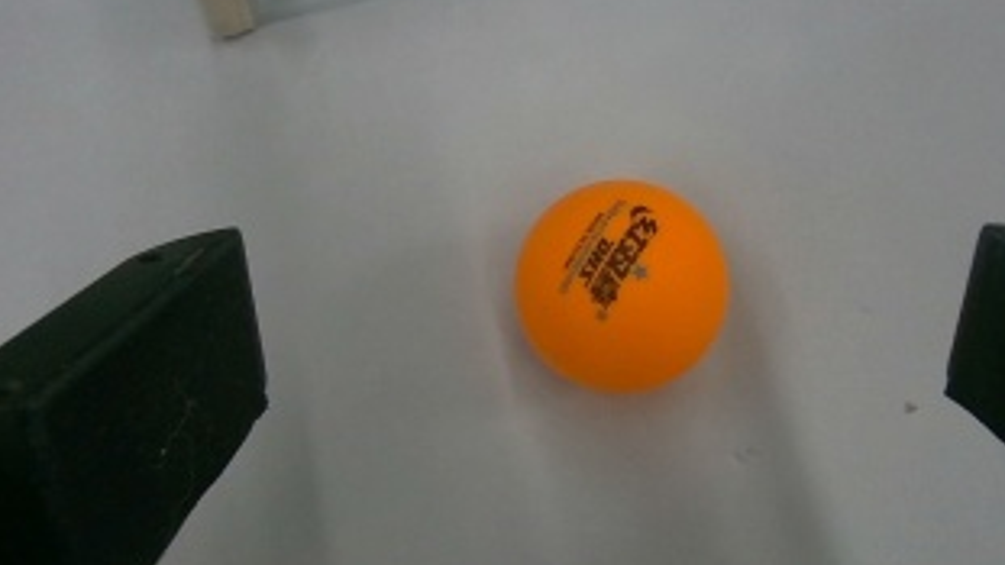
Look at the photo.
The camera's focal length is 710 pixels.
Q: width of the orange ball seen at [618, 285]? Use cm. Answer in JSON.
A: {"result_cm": 3.8}
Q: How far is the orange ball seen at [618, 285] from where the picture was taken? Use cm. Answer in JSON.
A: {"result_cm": 11.5}
